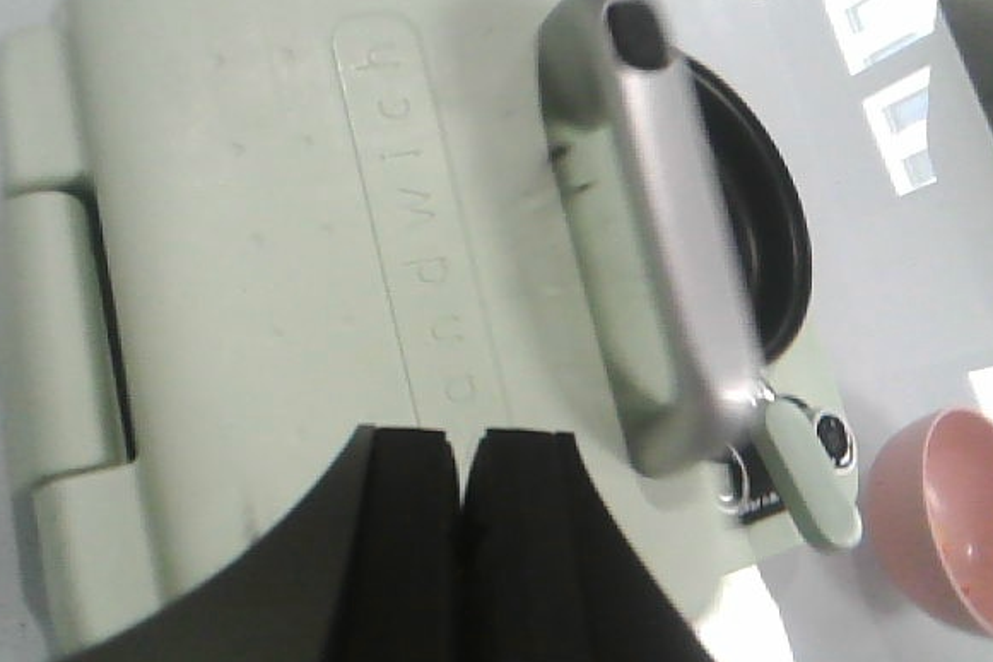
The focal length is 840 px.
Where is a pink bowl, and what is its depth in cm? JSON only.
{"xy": [918, 500], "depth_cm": 45.7}
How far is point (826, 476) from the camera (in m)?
0.349
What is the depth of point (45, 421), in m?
0.216
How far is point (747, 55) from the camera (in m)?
0.621
